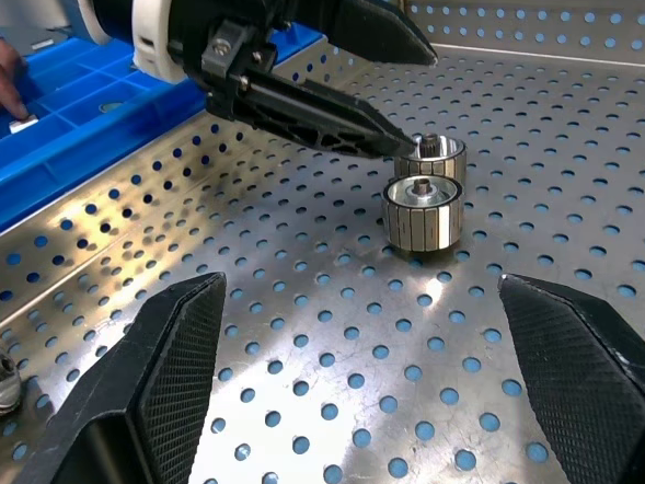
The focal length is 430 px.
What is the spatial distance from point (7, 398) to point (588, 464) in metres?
0.200

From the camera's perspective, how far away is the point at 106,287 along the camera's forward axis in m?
0.224

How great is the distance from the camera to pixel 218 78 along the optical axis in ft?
0.500

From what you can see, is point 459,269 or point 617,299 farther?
point 459,269

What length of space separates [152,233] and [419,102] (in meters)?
0.195

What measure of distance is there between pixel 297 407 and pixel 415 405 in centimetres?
4.2

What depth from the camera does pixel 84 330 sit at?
205mm

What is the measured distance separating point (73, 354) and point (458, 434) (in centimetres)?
16.9

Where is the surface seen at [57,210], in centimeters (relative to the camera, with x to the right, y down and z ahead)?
(-13.8, -1.6, 22.0)

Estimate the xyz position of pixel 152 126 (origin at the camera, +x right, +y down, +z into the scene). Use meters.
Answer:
(-0.102, -0.069, 0.256)

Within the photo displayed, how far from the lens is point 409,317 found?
0.176 metres

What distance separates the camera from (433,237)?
18.1 cm

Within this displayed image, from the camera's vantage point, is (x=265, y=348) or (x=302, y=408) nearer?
(x=302, y=408)

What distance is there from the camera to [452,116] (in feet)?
0.906

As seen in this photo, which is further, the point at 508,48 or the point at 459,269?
the point at 508,48

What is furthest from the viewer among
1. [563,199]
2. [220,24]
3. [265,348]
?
[563,199]

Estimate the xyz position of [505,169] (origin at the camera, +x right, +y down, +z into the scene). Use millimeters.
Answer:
(96, -38, 229)

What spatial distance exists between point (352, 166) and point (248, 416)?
0.157 metres

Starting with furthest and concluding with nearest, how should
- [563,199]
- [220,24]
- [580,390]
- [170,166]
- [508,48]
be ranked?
[508,48]
[170,166]
[563,199]
[220,24]
[580,390]

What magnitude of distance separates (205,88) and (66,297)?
14.0 centimetres

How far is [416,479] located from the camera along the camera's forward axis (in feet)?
0.435

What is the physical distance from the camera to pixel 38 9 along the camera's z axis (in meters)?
0.161

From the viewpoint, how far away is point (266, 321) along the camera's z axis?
0.189 meters
